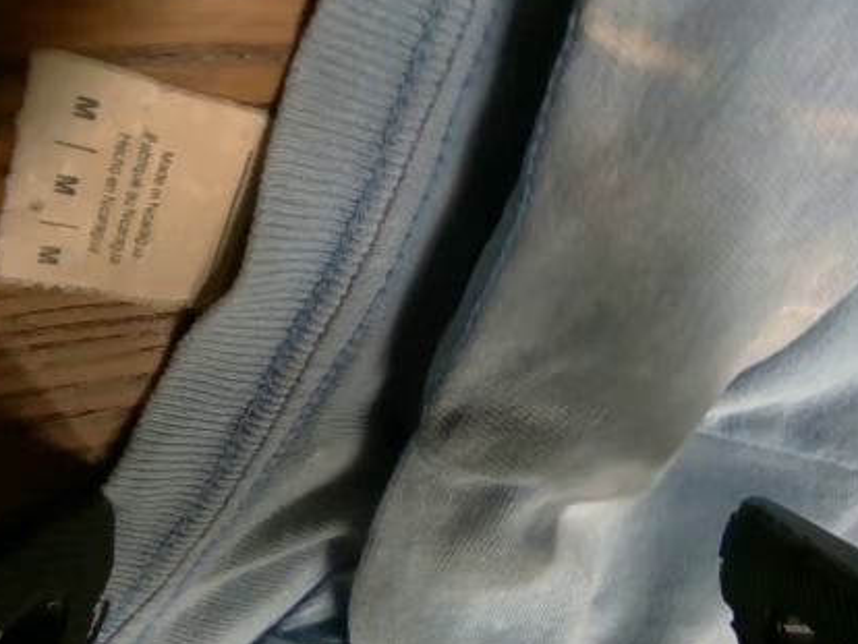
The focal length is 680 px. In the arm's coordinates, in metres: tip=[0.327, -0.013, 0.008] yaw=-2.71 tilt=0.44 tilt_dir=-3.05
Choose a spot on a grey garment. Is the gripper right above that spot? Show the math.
Grey garment: pixel (761, 324)
Where the gripper would land: (396, 485)
Error right in the image: about 0.049 m
Error up in the image: about 0.025 m
Image right, in the arm's axes = (cos(yaw), sin(yaw)) = (cos(-2.71), sin(-2.71)) = (-0.908, -0.418)
Image up, in the arm's axes = (-sin(yaw), cos(yaw)) = (0.418, -0.908)
Move = error right * image right + error up * image up = 0.049 * (-0.908, -0.418) + 0.025 * (0.418, -0.908) = (-0.034, -0.043) m
Goal = tip + move = (0.327, -0.013) + (-0.034, -0.043) = (0.293, -0.056) m
Length of the move = sqrt((-0.034)^2 + (-0.043)^2) = 0.055 m
Lined up (within 0.02 m)? 0.055 >= 0.02, so no
